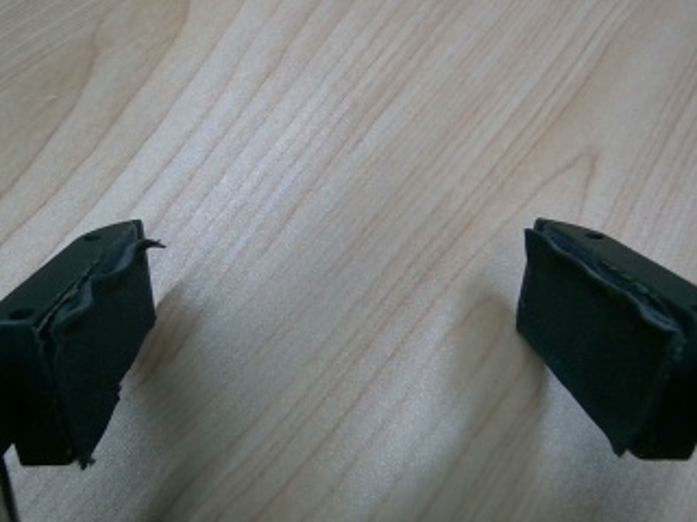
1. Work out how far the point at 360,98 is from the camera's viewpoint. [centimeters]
12.7 centimeters
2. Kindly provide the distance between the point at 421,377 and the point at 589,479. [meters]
0.035 meters
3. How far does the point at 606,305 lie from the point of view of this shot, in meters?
0.074 meters
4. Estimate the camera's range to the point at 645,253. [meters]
0.115 meters
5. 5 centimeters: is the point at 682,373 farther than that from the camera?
Yes
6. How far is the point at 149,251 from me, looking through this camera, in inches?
4.1 inches
